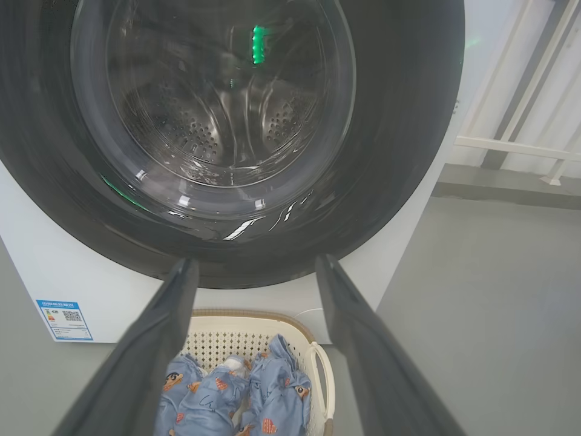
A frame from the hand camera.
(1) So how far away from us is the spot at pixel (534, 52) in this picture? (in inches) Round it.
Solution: approximately 44 inches
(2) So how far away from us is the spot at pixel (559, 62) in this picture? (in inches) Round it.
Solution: approximately 44 inches
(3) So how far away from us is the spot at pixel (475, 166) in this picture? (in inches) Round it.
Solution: approximately 62 inches
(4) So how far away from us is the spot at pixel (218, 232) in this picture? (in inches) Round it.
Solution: approximately 15 inches
